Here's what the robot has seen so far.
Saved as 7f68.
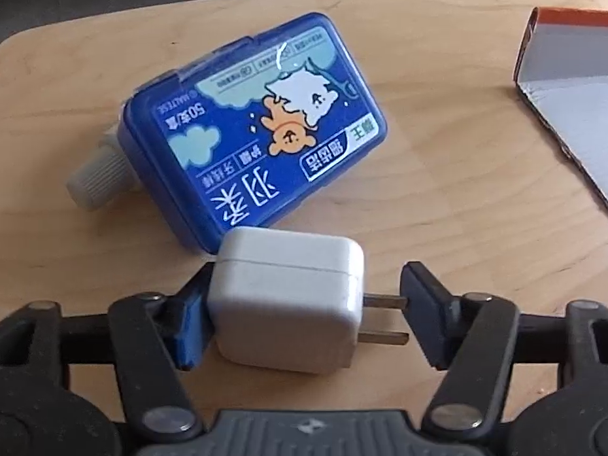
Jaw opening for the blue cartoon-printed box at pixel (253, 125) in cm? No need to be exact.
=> Maybe 6 cm.
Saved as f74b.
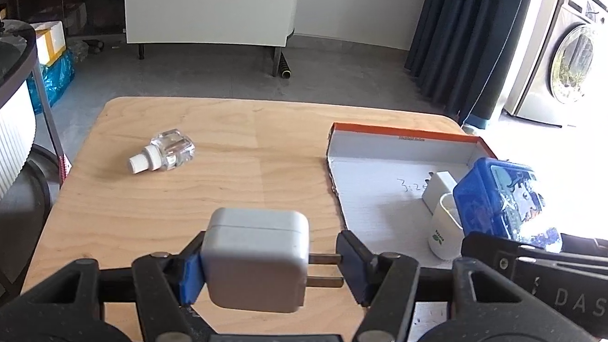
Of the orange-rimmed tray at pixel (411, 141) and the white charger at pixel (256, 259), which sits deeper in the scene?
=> It's the orange-rimmed tray.
